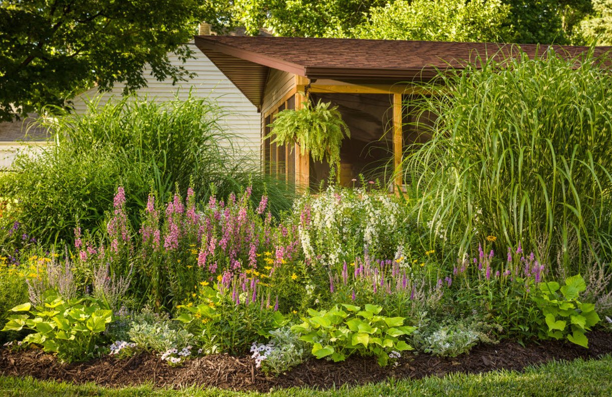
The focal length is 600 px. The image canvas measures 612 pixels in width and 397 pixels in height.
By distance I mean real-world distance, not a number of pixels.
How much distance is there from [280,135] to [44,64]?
6.99m

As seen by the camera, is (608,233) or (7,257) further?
(7,257)

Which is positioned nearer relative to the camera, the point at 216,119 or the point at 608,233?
the point at 608,233

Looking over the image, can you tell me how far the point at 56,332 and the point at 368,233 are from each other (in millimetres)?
2369

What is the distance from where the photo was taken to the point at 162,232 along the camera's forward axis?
16.6 ft

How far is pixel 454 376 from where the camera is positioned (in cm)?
356

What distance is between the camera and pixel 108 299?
14.3 feet

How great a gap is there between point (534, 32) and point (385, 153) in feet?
43.6

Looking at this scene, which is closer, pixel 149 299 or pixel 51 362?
pixel 51 362

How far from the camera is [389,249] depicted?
17.1ft

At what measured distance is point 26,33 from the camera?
13000 millimetres

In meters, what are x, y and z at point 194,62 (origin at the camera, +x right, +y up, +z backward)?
(-3.44, 4.21, -18.64)

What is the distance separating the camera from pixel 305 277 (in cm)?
448

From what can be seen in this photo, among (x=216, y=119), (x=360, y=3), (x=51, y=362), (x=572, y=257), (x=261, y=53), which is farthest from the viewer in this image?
(x=360, y=3)

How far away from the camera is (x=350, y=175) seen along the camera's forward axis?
10984 millimetres

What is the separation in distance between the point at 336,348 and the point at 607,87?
3.24 m

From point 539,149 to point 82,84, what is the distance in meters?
14.2

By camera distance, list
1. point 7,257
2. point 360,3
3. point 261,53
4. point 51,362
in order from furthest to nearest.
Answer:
point 360,3
point 261,53
point 7,257
point 51,362

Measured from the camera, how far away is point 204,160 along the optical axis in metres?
7.13

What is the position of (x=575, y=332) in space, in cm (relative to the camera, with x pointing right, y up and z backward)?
(178, -89, -400)

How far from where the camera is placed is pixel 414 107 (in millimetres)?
11047

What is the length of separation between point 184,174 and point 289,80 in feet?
17.0

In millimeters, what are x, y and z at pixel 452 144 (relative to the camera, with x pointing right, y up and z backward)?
(1167, 430, -4789)
